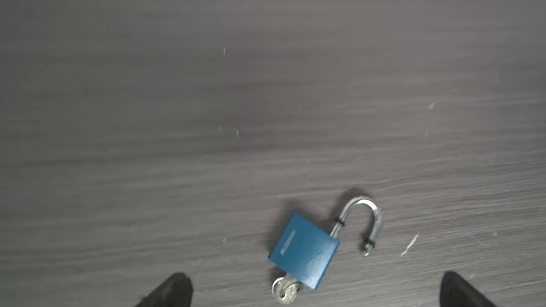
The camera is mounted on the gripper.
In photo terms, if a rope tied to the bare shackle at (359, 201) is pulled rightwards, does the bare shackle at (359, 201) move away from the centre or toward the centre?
Away from the centre.

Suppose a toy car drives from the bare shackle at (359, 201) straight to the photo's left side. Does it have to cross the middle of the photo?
Yes.

